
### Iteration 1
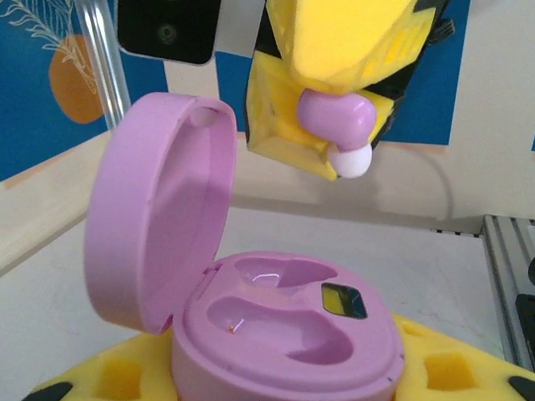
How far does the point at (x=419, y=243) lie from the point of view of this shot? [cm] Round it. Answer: About 61 cm
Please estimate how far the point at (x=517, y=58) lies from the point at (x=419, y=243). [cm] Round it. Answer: About 31 cm

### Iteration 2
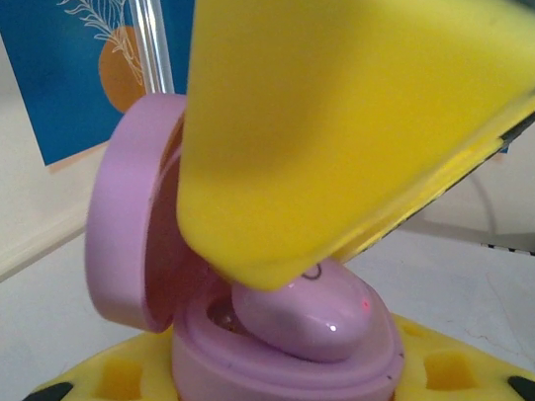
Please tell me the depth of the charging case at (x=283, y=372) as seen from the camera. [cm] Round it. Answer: About 5 cm
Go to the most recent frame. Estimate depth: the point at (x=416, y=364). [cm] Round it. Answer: About 6 cm
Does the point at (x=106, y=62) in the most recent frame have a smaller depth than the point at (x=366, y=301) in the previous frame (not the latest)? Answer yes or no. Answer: No
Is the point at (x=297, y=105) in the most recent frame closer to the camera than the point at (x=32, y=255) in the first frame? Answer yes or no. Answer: Yes
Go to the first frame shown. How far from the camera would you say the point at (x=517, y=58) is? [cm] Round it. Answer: About 55 cm
